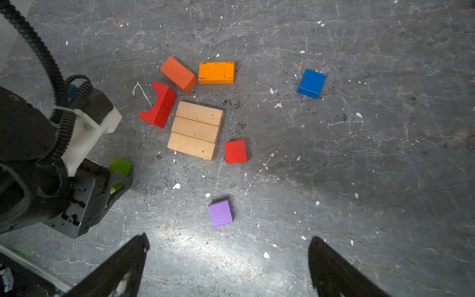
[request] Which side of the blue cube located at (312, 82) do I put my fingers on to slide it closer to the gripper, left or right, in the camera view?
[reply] right
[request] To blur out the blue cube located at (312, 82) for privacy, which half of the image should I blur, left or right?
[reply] right
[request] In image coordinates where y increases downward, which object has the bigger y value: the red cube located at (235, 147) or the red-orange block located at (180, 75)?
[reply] the red cube
